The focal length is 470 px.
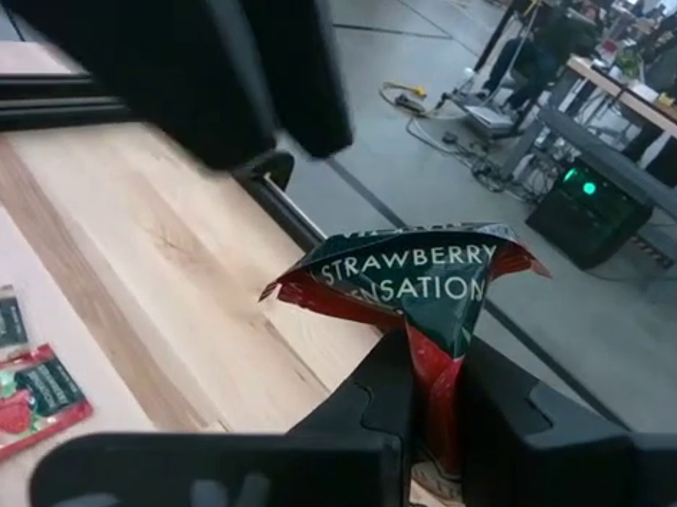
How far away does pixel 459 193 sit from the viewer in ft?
8.660

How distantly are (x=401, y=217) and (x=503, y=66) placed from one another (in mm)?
1886

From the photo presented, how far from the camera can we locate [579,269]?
100.04 inches

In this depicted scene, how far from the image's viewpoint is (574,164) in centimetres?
248.1

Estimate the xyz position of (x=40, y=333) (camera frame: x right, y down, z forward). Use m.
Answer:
(-0.218, 0.059, 0.364)

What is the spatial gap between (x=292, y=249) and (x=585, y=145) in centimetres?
265.4

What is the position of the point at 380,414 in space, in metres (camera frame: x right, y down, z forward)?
(0.006, 0.022, 0.063)

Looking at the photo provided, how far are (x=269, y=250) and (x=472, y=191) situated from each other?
239.7 centimetres

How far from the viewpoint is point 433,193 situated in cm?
253.2

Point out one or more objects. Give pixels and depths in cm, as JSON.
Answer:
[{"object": "red tea sachet", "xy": [416, 289], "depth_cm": 8.5}]

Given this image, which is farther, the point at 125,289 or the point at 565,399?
the point at 125,289

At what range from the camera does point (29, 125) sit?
0.512 meters

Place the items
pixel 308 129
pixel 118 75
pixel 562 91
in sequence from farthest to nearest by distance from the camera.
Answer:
1. pixel 562 91
2. pixel 308 129
3. pixel 118 75

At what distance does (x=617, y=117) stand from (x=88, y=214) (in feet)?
9.692

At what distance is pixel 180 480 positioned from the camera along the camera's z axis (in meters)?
0.038

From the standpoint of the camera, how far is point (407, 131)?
296.2cm

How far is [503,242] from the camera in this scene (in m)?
0.087

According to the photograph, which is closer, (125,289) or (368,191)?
(125,289)
